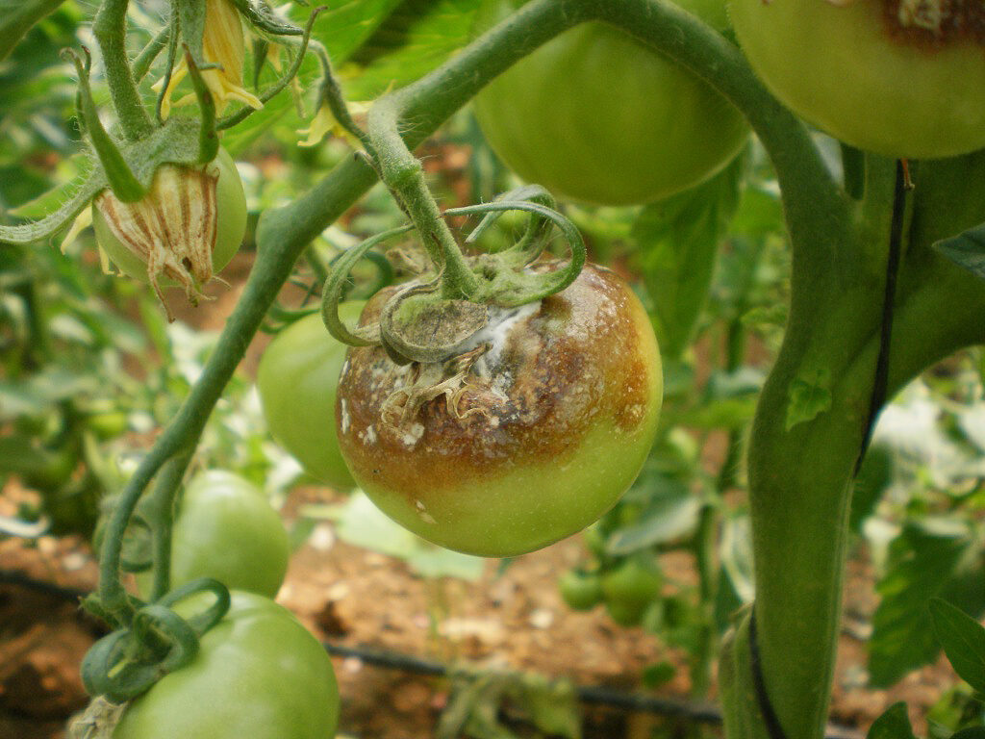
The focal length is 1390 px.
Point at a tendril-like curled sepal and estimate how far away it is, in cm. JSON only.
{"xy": [460, 318], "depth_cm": 25.9}
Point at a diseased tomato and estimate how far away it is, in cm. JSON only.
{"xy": [508, 421], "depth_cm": 25.4}
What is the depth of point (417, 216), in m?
0.24
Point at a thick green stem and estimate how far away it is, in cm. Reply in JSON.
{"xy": [418, 198], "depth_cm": 24.1}
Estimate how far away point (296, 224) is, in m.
0.30
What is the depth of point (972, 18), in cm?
23.1
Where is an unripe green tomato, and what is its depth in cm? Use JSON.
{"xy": [308, 394], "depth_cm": 33.7}
